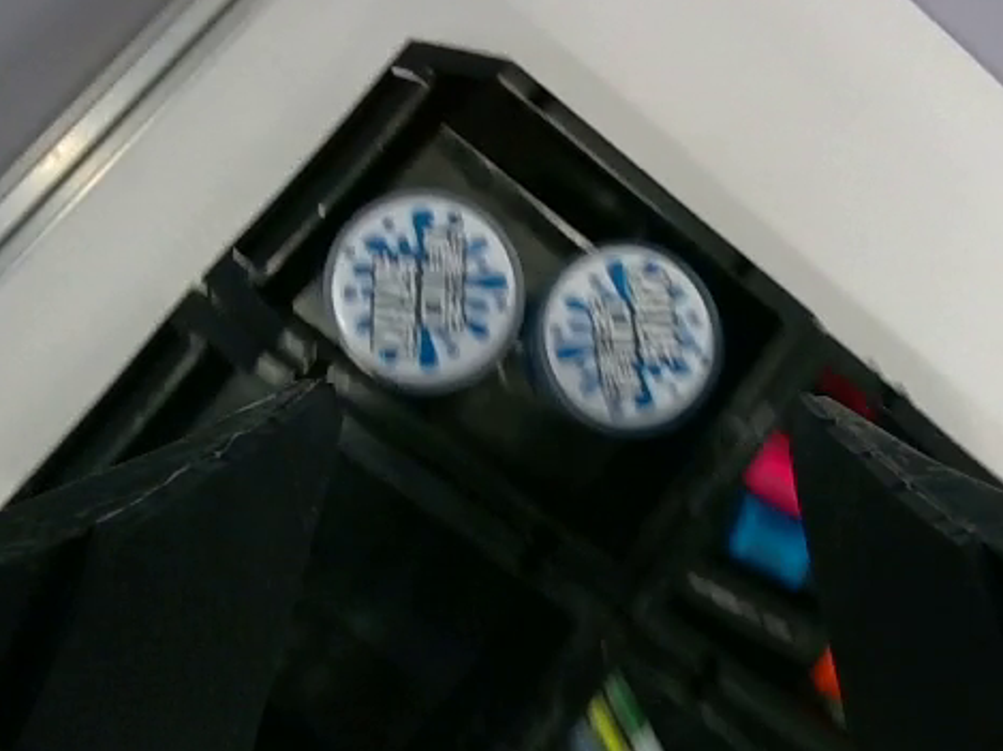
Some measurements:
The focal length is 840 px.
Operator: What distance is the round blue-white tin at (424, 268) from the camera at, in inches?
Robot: approx. 10.7in
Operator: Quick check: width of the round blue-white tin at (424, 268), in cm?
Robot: approx. 6.2cm
